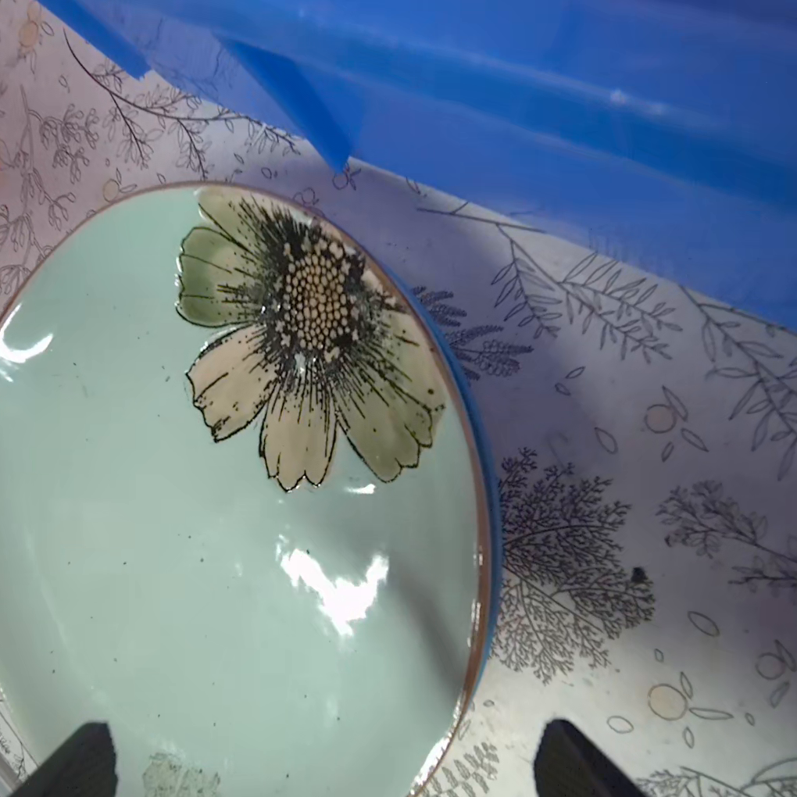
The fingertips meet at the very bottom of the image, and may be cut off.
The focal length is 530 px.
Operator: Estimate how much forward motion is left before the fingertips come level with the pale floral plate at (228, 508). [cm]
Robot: 8.8
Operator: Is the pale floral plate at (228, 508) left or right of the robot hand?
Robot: left
